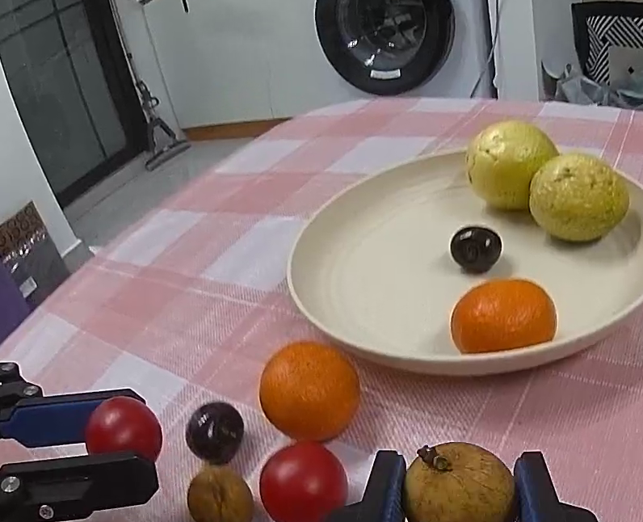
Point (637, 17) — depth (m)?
1.33 meters

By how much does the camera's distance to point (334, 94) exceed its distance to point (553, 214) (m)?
1.61 meters

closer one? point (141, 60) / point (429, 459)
point (429, 459)

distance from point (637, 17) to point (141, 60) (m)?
2.31 meters

